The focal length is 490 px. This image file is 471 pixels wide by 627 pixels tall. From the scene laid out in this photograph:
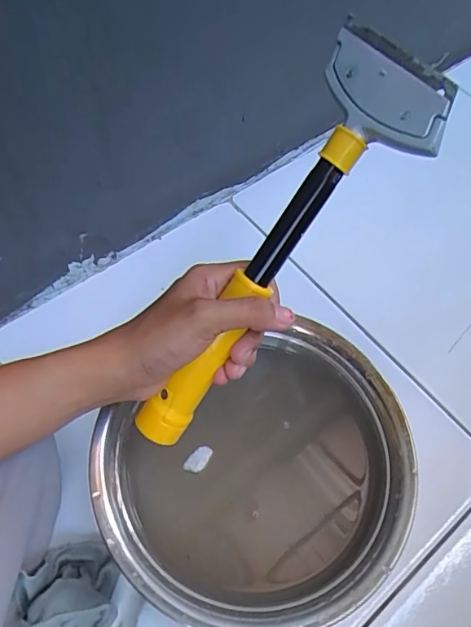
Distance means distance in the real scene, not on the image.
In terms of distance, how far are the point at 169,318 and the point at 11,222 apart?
0.664 ft

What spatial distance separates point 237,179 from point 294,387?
256 mm

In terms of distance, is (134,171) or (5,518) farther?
(134,171)

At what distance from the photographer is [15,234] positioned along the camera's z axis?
417mm

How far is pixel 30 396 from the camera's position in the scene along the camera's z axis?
28.5 cm

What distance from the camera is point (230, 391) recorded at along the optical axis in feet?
1.952

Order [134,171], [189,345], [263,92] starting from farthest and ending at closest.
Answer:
1. [263,92]
2. [134,171]
3. [189,345]

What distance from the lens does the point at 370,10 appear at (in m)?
0.546

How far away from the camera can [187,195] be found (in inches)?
20.47

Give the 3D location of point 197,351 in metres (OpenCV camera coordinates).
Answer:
(-0.023, 0.023, 0.294)

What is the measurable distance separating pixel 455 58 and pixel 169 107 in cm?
51.8

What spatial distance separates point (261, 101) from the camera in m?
0.501

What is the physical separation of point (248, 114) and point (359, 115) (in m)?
0.245

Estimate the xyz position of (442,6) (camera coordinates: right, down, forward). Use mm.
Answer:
(265, -392, 622)

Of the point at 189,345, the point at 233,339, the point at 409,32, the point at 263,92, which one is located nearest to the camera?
the point at 189,345

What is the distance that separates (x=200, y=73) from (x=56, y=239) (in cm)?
19.3

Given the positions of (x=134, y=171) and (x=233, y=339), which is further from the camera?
(x=134, y=171)

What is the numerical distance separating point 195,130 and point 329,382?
1.072 ft

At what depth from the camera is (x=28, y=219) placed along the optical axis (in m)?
0.414

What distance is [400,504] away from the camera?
34.4cm

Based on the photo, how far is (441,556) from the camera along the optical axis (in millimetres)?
397

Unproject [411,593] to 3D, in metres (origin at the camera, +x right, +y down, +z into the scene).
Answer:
(0.139, 0.220, 0.384)

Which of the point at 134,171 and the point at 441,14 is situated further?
the point at 441,14
